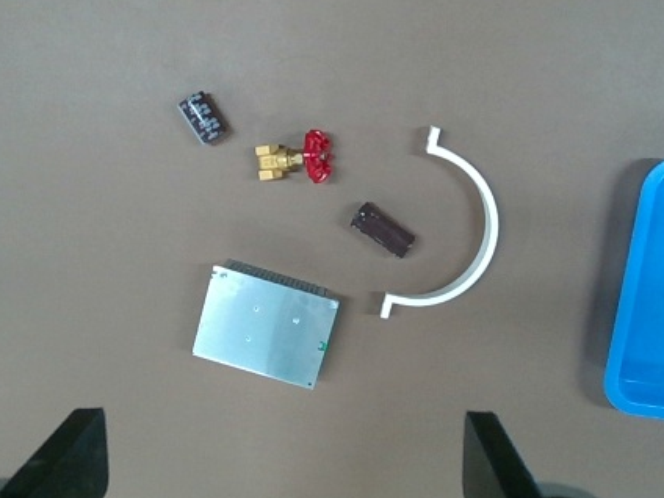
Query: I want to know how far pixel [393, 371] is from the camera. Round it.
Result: 66 cm
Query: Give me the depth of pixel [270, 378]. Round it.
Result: 67 cm
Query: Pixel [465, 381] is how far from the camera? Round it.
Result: 66 cm
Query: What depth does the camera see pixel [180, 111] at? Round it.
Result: 61 cm
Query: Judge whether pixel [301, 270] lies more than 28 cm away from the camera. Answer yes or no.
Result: yes
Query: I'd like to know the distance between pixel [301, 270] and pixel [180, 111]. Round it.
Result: 20 cm
